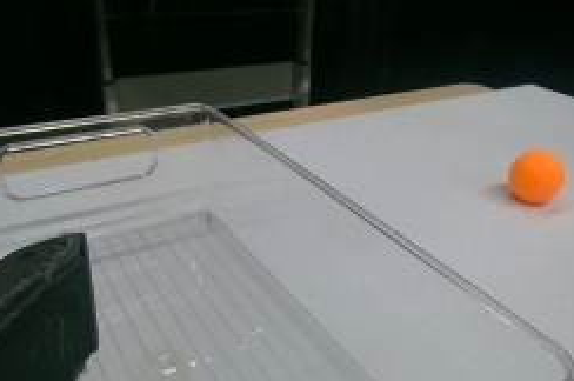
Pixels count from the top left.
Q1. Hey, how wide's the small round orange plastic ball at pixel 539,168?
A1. Best guess: 4.3 cm.

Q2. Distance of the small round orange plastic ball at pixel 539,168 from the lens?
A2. Roughly 38.7 cm.

